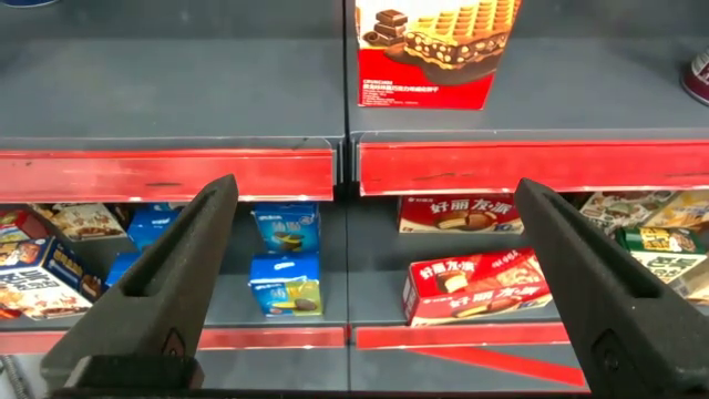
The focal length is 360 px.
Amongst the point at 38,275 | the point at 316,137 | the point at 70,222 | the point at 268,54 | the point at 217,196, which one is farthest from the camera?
the point at 70,222

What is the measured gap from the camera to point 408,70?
0.267m

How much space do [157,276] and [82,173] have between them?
236 millimetres

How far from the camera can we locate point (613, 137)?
278 millimetres

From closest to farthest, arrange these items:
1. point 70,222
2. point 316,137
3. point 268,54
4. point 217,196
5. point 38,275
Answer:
point 217,196, point 316,137, point 268,54, point 38,275, point 70,222

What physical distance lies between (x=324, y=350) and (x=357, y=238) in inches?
8.54

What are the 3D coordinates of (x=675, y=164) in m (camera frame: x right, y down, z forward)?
(0.252, -0.027, 0.282)

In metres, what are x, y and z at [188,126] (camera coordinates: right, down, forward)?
(-0.125, -0.054, 0.273)

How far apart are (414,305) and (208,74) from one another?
41.6 centimetres

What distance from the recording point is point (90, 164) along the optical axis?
258mm

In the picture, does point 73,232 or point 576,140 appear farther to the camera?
point 73,232

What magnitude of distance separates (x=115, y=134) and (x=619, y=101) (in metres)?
0.397

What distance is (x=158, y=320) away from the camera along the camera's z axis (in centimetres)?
7.2

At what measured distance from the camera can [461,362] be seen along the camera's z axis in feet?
2.203

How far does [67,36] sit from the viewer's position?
0.348 metres

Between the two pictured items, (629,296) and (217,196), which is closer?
(629,296)

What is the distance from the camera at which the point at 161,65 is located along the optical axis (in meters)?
0.322

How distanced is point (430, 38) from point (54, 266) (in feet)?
1.882

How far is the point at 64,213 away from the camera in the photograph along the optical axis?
1.957 feet

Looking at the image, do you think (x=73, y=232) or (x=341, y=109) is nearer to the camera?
(x=341, y=109)

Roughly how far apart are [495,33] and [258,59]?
0.668ft

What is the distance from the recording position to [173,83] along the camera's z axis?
1.005 feet

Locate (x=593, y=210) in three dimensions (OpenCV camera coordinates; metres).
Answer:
(0.396, 0.019, 0.597)
